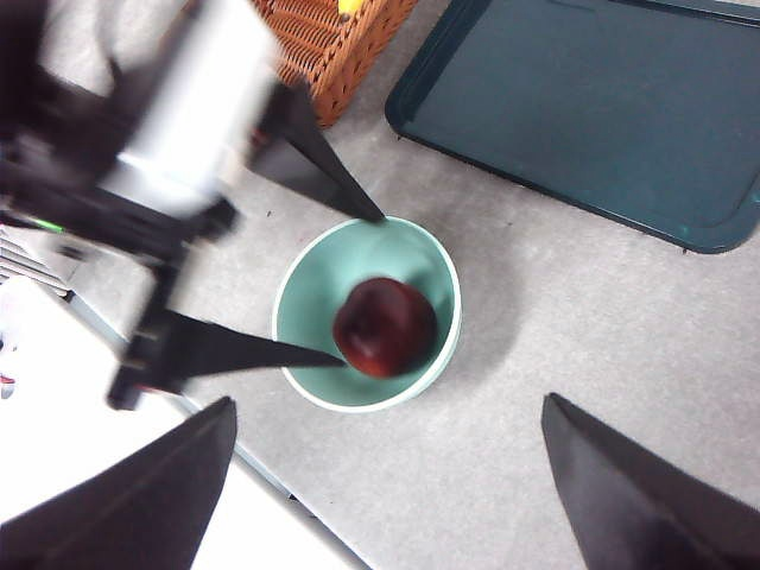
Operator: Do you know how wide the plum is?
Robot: 0.061m
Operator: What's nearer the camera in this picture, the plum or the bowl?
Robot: the plum
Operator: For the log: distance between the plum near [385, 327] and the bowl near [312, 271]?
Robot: 0.078m
